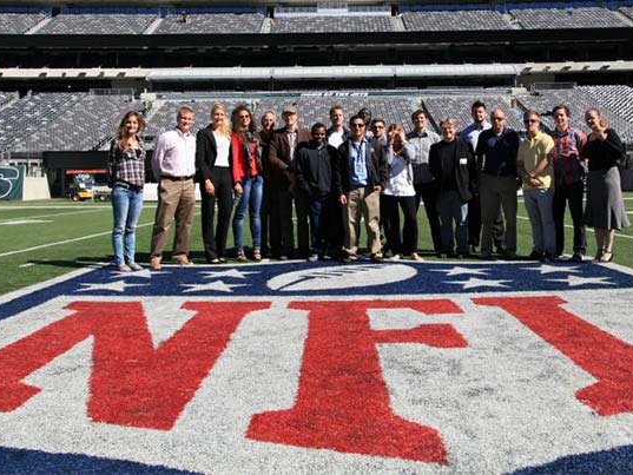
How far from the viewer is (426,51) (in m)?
54.6

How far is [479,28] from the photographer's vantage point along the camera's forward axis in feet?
175

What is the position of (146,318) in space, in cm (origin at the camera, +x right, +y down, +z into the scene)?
(-119, 57, 451)

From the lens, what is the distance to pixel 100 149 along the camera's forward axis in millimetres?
36666

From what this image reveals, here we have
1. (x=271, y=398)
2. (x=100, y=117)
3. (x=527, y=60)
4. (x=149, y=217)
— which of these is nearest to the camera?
(x=271, y=398)

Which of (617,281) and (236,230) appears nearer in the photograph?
(617,281)

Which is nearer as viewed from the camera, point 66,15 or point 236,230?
point 236,230

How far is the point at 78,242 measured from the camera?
1063cm

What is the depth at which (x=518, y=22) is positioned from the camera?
182ft

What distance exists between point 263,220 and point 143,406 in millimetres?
5584

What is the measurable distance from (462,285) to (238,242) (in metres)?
3.17

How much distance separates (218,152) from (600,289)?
4.47m

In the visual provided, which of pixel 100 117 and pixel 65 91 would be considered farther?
pixel 65 91

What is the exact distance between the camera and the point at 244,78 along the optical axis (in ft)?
170

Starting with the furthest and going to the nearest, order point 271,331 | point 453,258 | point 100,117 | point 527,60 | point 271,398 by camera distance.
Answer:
point 527,60
point 100,117
point 453,258
point 271,331
point 271,398

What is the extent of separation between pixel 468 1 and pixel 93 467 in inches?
2554

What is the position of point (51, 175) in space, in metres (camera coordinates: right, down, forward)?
(-13.80, -3.25, 33.75)

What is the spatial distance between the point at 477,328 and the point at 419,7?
2423 inches

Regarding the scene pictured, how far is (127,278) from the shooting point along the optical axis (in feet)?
21.1

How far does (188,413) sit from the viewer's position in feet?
8.77

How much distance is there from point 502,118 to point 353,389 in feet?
18.4

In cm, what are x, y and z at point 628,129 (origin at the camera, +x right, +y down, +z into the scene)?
(1964, -682, 3957)

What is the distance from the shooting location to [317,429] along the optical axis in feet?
8.10
